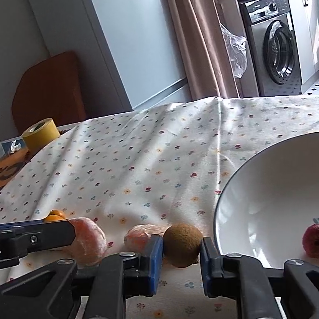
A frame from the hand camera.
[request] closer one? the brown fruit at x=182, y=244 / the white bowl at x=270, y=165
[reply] the brown fruit
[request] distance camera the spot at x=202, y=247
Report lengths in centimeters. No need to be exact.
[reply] 12 cm
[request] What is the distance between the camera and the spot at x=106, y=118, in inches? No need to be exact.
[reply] 24 in
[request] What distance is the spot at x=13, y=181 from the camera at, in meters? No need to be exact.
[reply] 0.48 m
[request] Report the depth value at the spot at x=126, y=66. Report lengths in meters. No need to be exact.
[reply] 1.04 m
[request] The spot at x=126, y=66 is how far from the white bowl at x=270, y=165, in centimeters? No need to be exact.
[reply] 89 cm
